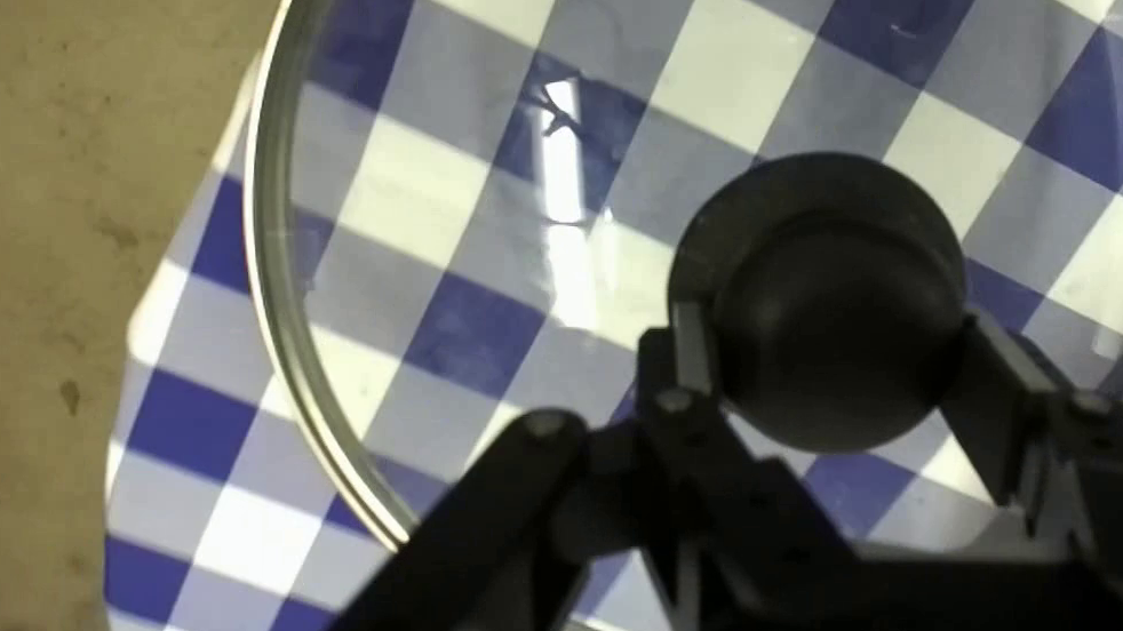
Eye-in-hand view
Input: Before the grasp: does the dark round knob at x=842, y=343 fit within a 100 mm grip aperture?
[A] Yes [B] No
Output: A
